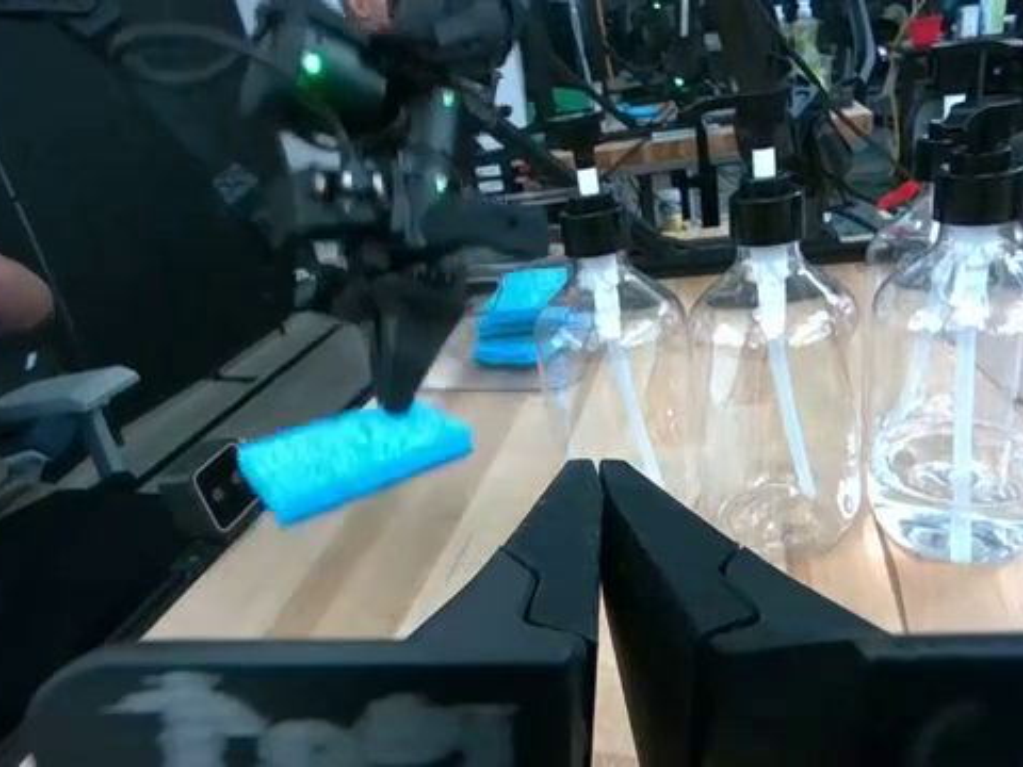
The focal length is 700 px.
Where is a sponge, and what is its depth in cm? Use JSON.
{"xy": [327, 461], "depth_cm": 34.4}
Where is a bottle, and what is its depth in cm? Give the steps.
Pixel: (977, 305)
Opposite edges: (940, 558), (1005, 98)
Size in pixels = √((1005 − 940)² + (558 − 98)²) = 465 px
Actual size ≈ 18.7 cm
Distance = focal length × actual size / size in pixels = 700 × 18.7 / 465 = 28.2 cm
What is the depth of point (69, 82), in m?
2.199
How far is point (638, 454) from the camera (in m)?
0.310
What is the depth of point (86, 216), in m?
2.244
